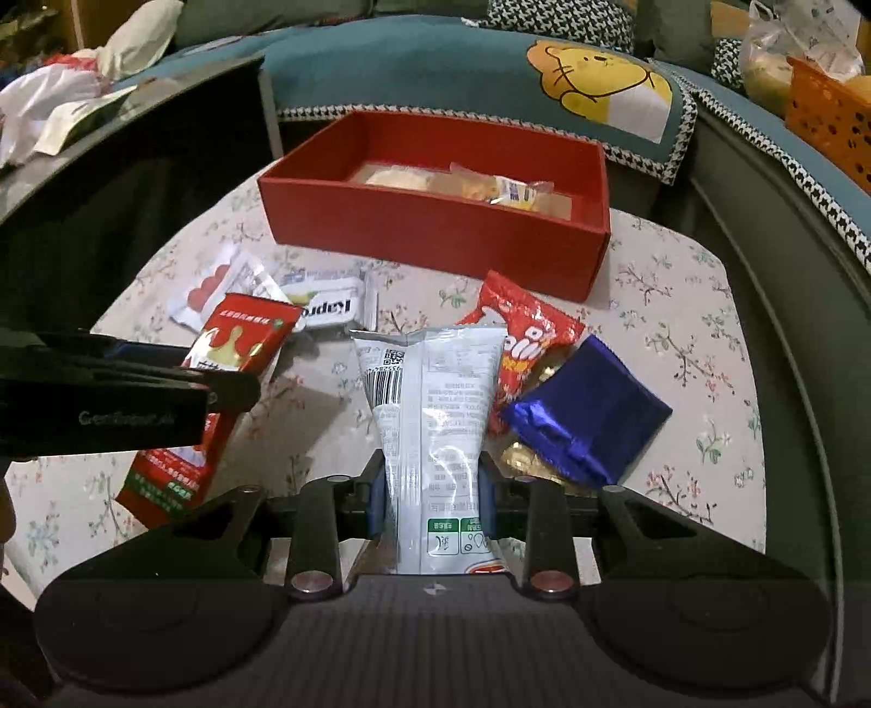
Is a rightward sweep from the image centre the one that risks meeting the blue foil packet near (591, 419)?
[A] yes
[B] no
[A] yes

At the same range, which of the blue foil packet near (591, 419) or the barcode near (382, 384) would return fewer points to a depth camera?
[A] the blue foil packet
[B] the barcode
[B] the barcode

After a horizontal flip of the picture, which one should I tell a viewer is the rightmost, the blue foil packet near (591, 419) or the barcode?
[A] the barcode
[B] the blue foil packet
[A] the barcode

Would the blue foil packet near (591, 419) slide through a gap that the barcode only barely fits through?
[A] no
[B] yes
[A] no

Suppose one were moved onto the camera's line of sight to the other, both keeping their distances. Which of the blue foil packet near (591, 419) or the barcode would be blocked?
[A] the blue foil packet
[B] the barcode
[A] the blue foil packet

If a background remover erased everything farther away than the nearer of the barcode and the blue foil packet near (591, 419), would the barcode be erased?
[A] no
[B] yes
[A] no

